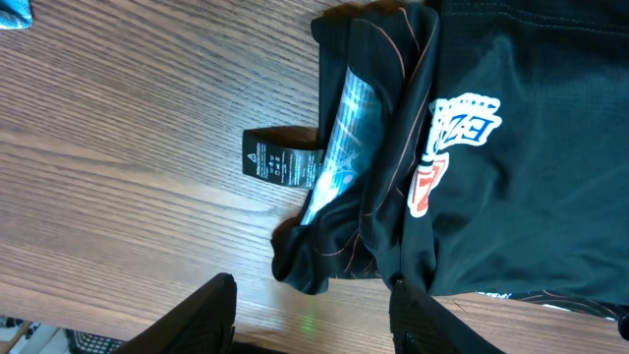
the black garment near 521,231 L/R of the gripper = right
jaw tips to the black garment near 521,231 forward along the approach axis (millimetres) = 78
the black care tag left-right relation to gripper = left
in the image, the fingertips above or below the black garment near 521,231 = below
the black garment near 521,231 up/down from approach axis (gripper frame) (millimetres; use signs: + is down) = 35
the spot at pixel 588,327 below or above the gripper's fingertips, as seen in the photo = below
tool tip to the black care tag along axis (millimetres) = 90
